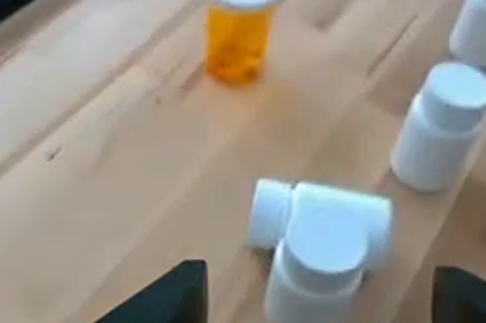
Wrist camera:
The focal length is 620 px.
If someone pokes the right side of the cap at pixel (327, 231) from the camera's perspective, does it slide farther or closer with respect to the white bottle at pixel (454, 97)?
Farther.
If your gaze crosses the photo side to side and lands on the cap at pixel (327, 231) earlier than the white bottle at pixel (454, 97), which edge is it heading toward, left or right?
Right.
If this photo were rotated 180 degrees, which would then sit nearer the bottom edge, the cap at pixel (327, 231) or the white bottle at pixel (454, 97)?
The white bottle.
